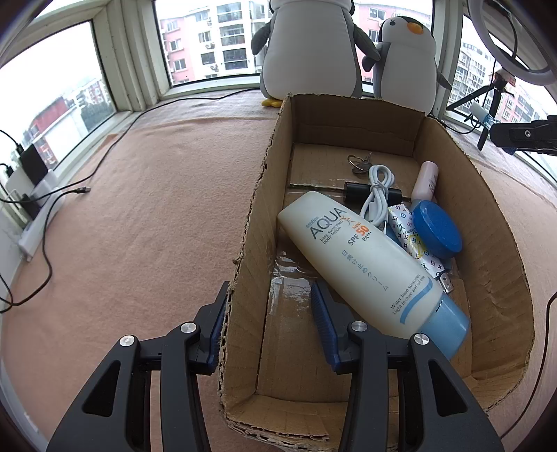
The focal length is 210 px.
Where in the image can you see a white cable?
(378, 195)

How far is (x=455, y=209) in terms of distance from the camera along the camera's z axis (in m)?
0.140

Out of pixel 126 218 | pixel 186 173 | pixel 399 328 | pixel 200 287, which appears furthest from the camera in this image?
pixel 186 173

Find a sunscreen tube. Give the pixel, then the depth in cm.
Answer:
(366,257), 10.8 cm

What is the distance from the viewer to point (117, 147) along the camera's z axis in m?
0.294

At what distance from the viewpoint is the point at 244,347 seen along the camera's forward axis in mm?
78

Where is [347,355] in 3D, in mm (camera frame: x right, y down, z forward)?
(27, 45, 65)

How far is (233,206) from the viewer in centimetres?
18.2

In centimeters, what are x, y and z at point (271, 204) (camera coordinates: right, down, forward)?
(-0.2, -1.6, 13.2)

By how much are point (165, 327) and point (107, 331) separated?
0.191 ft

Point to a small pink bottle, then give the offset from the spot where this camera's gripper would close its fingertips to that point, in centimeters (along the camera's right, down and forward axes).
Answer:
(425, 181), offset (13.7, -7.9, 2.4)

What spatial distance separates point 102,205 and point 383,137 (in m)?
0.344

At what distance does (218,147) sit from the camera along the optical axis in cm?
24.4

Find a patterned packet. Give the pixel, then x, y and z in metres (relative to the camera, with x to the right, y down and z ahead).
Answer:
(414, 243), at (0.097, 0.009, 0.126)

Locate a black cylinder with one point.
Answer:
[355,191]

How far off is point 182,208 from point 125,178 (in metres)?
0.129

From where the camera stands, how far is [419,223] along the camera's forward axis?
0.403 feet

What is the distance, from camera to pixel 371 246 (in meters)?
0.111

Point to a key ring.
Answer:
(359,163)

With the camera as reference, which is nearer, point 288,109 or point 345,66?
point 288,109

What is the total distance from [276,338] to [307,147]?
193 millimetres

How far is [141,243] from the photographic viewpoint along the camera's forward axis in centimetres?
16.3

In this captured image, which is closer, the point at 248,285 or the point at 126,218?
the point at 248,285
